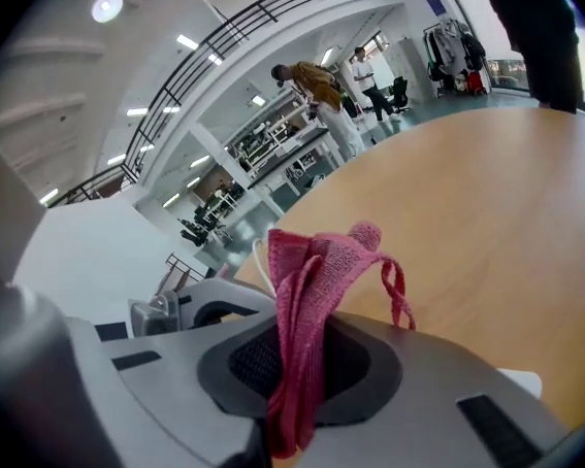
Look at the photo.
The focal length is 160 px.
**Question:** What's the z-distance of pixel x=260, y=332 from the camera?
**Answer:** I'd estimate 7.2 cm.

**Question:** How much is the distance from pixel x=189, y=135 to pixel x=339, y=277?
**Answer:** roughly 381.4 cm

**Question:** Find the distance between pixel x=278, y=339 and the camera.
**Answer:** The camera is 8.3 cm from pixel x=278, y=339.

**Question:** Find the depth of pixel x=323, y=253.
**Answer:** It's about 9.9 cm away.

**Question:** How much distance separates the camera from pixel x=339, y=277?
**Answer:** I'd say 8.8 cm.

**Question:** Where along the depth axis is pixel x=290, y=260, counting from the camera?
**Answer:** It's roughly 10.3 cm from the lens.

**Question:** what is distance between pixel x=430, y=287 and pixel x=278, y=339
**Answer:** About 13.1 cm apart.

